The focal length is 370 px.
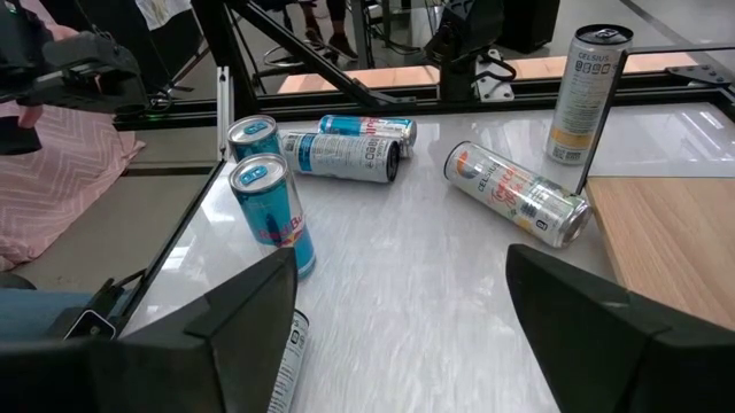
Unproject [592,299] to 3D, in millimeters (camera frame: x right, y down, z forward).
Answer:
(44, 19, 71)

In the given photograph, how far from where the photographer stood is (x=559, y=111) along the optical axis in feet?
1.447

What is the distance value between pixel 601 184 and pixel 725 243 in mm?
107

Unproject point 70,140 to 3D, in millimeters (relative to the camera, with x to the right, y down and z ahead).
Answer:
(-1514, -324, 1889)

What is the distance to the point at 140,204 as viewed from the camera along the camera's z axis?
1.884 metres

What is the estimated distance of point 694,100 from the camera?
21.15 inches

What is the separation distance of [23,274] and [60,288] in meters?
0.254

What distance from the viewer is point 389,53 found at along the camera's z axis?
2.311 m

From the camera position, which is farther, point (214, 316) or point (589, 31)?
point (589, 31)

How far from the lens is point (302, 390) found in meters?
0.315

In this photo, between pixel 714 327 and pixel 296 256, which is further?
pixel 296 256

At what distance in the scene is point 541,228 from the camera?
1.207 ft

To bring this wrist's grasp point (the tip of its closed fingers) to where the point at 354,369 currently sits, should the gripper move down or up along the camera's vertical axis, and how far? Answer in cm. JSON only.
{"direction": "down", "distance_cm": 12.6}

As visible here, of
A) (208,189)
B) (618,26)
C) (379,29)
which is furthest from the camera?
(379,29)

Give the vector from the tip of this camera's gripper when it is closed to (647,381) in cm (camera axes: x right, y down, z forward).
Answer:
(3.5, 1.0, -5.0)

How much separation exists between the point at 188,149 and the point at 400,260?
2166 millimetres

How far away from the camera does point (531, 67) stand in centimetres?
67.3

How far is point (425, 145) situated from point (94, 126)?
86.55 inches

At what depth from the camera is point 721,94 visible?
0.518m

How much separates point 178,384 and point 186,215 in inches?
19.82

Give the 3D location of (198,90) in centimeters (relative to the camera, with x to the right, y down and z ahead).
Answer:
(-119.4, -81.0, 263.7)

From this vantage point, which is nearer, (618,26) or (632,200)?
(632,200)

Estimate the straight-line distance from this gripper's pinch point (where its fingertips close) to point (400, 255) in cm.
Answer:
30.2

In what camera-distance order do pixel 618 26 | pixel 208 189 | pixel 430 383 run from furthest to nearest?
pixel 208 189 > pixel 618 26 > pixel 430 383

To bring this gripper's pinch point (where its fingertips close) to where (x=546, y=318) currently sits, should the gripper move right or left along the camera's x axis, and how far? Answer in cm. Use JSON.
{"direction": "right", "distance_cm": 3.1}

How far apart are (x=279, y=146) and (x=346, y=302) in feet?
0.577

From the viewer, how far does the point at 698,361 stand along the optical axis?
5.1cm
